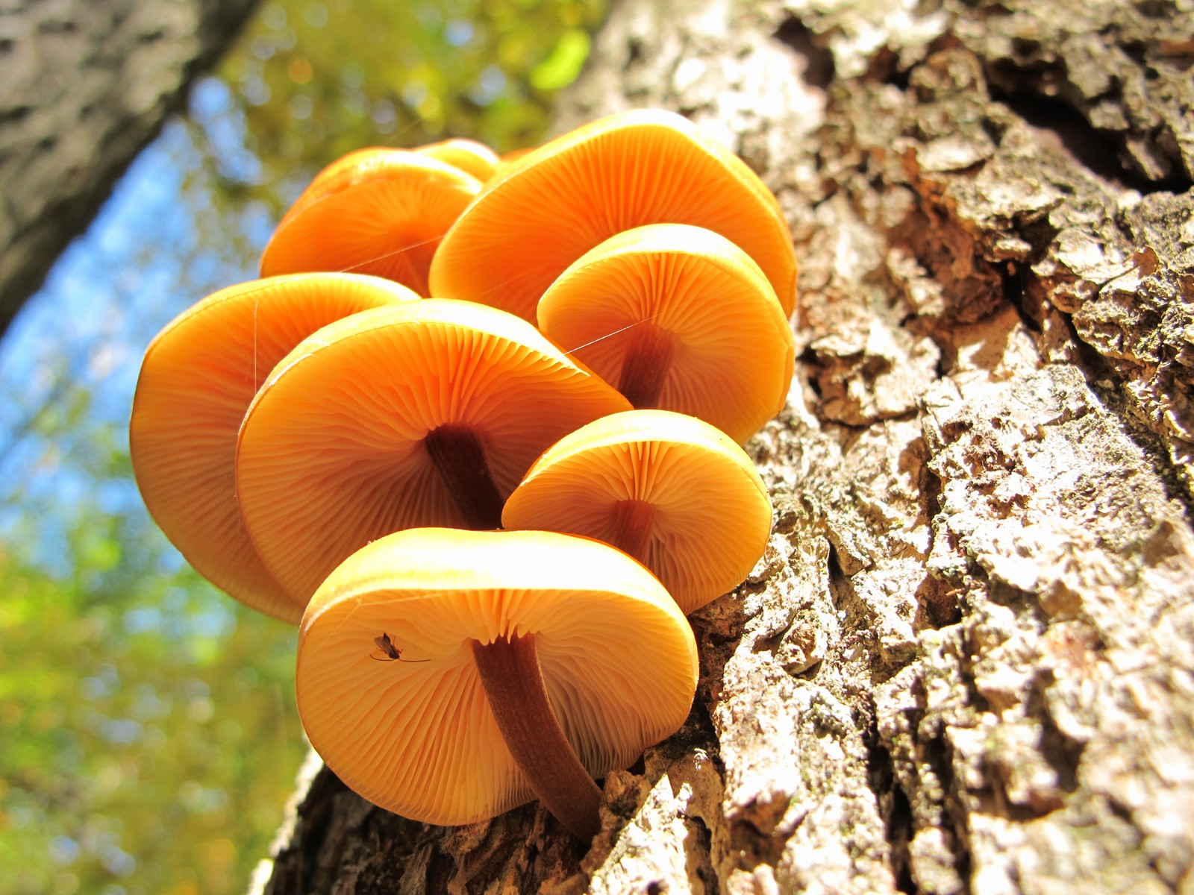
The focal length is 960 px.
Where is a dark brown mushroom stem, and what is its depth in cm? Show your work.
Pixel: (537, 734)
Edges: (492, 644), (590, 839)
Apparent span = sqrt((590 - 492)**2 + (839 - 644)**2) = 218 px
Real span ~ 2.4 cm
Depth = focal length * real span / apparent span = 960 * 2.4 / 218 = 10.6 cm
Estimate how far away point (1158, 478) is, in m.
0.093
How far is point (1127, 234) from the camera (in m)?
0.119
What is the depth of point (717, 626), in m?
0.111
